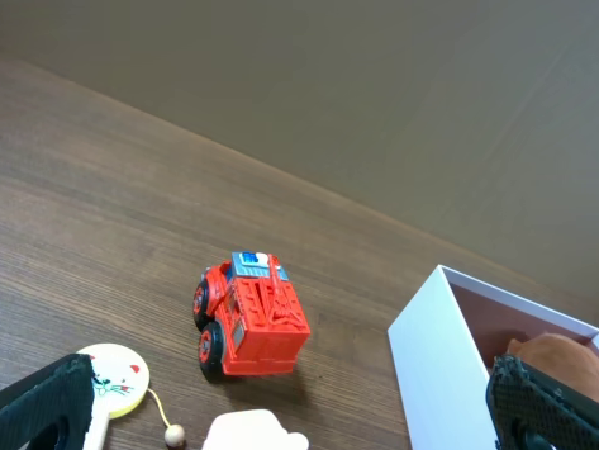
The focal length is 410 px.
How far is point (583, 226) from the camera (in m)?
0.636
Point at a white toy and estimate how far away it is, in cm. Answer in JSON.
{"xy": [246, 432], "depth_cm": 21.9}
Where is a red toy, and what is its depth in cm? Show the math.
Location: (248, 315)
Edge pixels: (248, 253), (254, 374)
Span in pixels = √((254 - 248)² + (374 - 253)²) = 121 px
Real span ≈ 8.3 cm
Depth = focal length × real span / span in pixels = 410 × 8.3 / 121 = 28.1 cm
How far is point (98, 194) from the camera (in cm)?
39.9
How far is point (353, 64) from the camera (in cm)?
54.0
